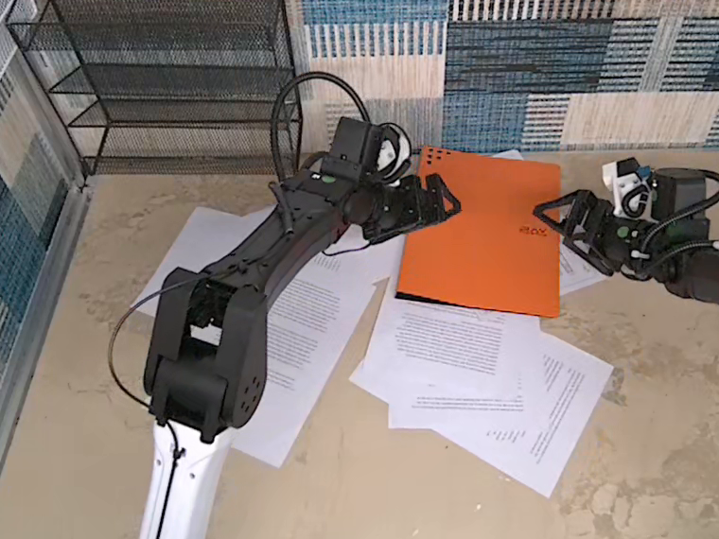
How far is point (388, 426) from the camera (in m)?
0.926
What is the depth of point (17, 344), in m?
1.075
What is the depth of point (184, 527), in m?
0.634
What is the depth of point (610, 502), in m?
0.871
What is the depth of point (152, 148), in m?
1.239
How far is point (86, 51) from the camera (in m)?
1.093
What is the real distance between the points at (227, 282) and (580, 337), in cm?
56.7
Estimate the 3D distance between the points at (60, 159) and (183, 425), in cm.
76.6
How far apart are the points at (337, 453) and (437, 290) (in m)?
0.272
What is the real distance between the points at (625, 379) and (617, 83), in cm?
48.8
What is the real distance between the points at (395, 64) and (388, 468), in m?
0.606
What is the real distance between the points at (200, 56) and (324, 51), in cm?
19.3
